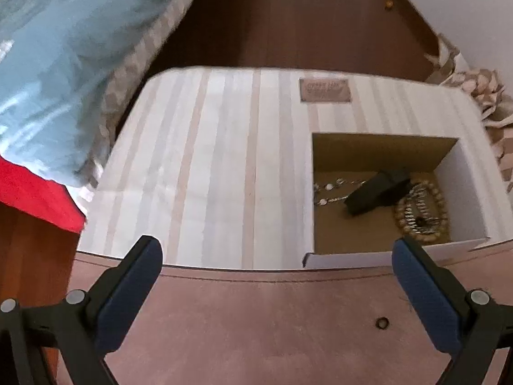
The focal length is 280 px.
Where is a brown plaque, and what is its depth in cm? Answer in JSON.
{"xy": [315, 89], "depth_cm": 40.3}
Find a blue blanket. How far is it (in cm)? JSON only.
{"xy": [74, 36], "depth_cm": 31.6}
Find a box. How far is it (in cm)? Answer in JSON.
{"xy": [345, 242], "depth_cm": 27.7}
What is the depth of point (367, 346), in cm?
21.5
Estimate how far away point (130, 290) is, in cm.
7.6
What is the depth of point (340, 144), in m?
0.280
